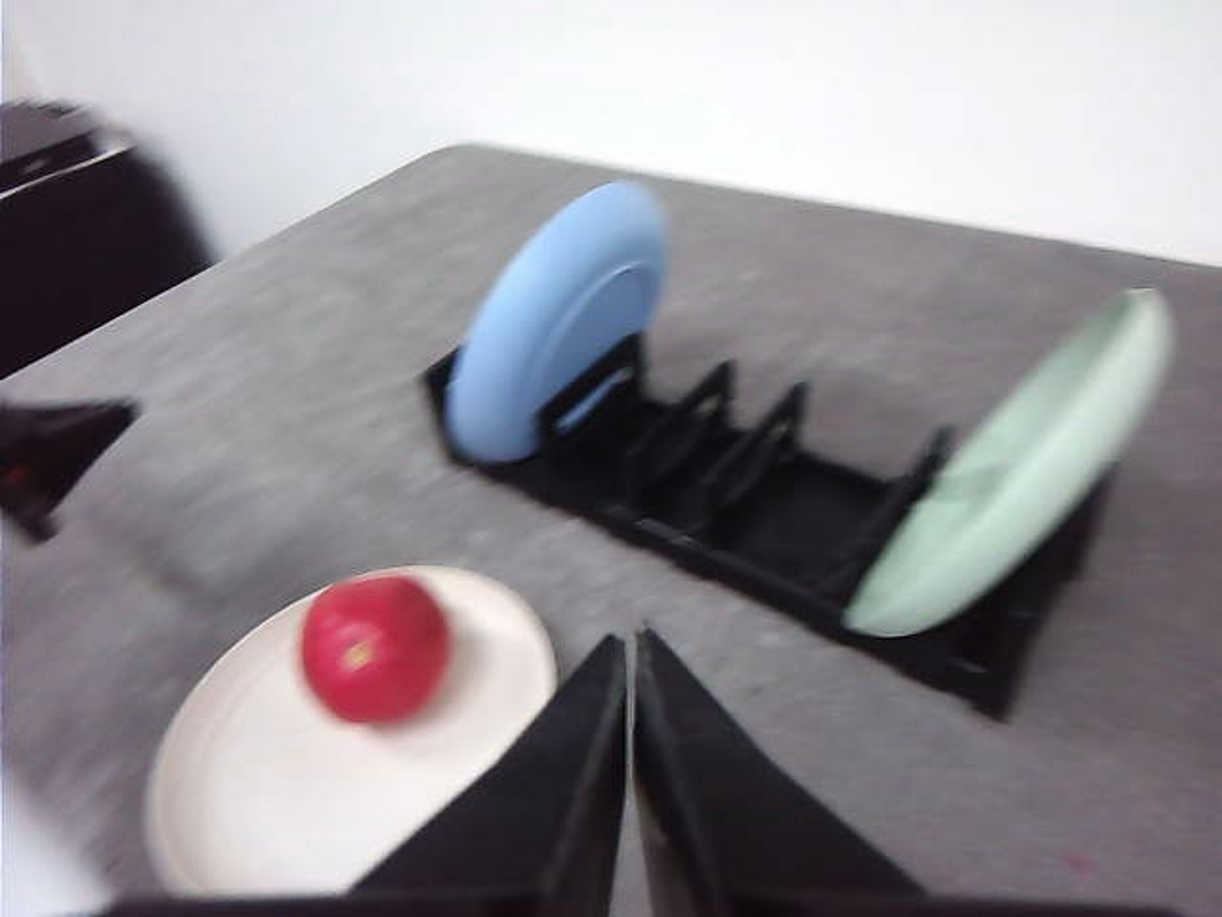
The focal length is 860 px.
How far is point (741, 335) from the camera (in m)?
0.714
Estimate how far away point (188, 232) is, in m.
1.798
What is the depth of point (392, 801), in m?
0.433
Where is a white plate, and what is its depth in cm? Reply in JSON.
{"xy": [281, 797], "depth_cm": 44.0}
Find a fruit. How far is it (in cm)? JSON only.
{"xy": [375, 635], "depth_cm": 42.0}
